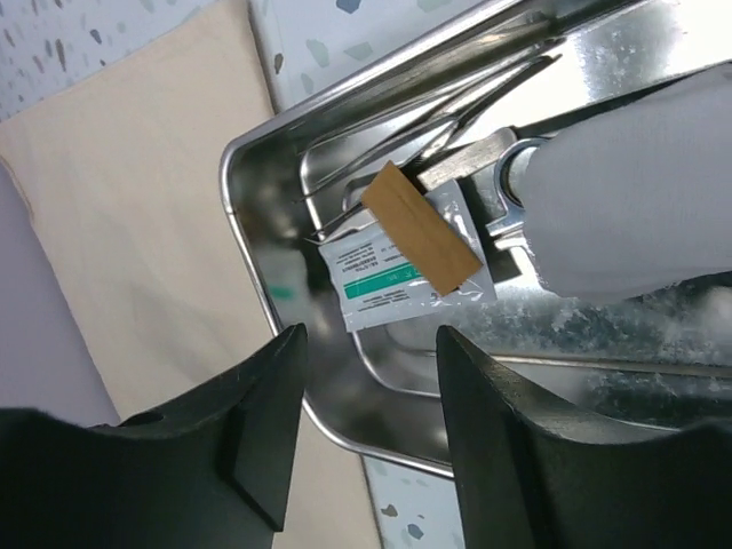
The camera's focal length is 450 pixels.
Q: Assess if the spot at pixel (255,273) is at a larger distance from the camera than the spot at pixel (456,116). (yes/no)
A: yes
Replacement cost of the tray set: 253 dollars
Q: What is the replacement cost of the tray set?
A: The replacement cost of the tray set is 253 dollars.
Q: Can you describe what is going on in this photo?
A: A dark two-fingered gripper is positioned over a shiny metal tray holding several items, including thin metal tools, a printed packet, a brown strip and a pale grey cloth-like item. The tray rests partly on a beige sheet, on a pale surface with scattered speckles.
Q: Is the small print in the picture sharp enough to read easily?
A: No, the image is a bit soft and the small print is hard to read.
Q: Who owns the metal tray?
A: The photo can't tell me that.
